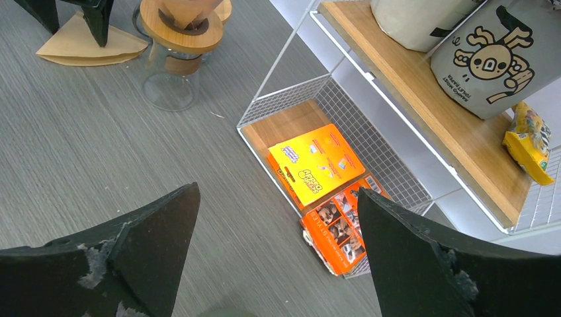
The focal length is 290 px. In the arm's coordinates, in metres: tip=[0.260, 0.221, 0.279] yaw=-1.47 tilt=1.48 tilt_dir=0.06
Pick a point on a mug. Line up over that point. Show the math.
Mug: at (493, 56)
Going straight down, the gripper lands at: (190, 280)
Gap right in the image ≈ 0.210 m
Gap up in the image ≈ 0.172 m
Image right, in the arm's axes = (cos(yaw), sin(yaw)) = (cos(-1.47), sin(-1.47)) = (0.101, -0.995)
Image up, in the arm's axes = (-sin(yaw), cos(yaw)) = (0.995, 0.101)
Move = gap right × image right + gap up × image up = 0.210 × (0.101, -0.995) + 0.172 × (0.995, 0.101) = (0.192, -0.192) m
Target = tip + move = (0.260, 0.221) + (0.192, -0.192) = (0.452, 0.029) m
Length of the move = √(0.192² + (-0.192)²) = 0.272 m
Lined up before moving (within 0.02 m)? 0.272 ≥ 0.02, so no
